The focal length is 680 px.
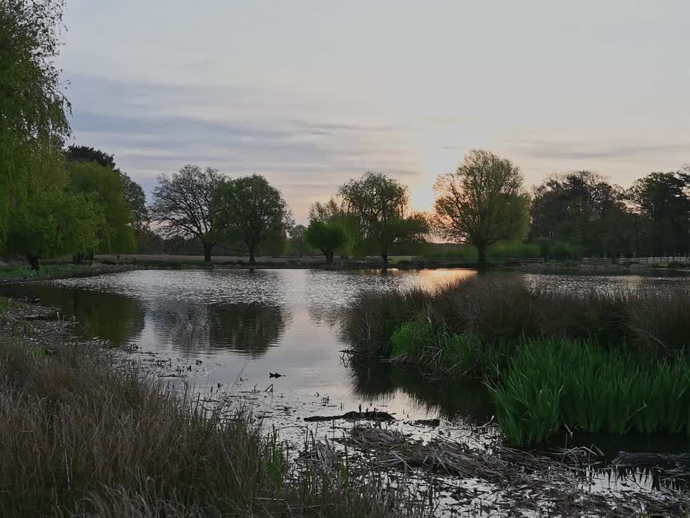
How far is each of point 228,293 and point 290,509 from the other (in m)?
37.8

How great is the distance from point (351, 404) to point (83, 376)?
639 centimetres

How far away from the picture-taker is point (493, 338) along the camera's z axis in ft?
54.0

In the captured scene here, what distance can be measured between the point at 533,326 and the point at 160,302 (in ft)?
76.9

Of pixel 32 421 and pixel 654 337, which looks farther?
pixel 654 337

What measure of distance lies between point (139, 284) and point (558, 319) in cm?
3893

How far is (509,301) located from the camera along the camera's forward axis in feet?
55.4

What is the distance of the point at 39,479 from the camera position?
17.2 feet

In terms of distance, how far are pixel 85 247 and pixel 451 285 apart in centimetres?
4761

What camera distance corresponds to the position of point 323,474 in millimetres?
5088

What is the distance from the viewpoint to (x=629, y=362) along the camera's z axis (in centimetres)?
1200

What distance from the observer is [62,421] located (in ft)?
18.7

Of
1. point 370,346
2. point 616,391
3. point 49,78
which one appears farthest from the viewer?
point 49,78

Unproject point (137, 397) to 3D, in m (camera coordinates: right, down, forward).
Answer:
(-2.27, 1.51, 7.41)

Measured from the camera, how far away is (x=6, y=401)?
6497mm

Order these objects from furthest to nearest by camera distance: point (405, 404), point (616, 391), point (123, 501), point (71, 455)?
point (405, 404), point (616, 391), point (71, 455), point (123, 501)

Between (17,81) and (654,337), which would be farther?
(17,81)

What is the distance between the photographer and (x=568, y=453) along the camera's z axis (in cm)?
938

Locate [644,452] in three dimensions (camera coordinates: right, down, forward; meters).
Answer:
(4.22, 2.72, 9.64)

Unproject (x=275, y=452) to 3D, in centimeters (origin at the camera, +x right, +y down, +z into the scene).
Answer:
(-69, 192, 675)

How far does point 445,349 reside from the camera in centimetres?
1680

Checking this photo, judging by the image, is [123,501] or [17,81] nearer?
[123,501]

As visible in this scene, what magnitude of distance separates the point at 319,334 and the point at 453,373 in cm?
841
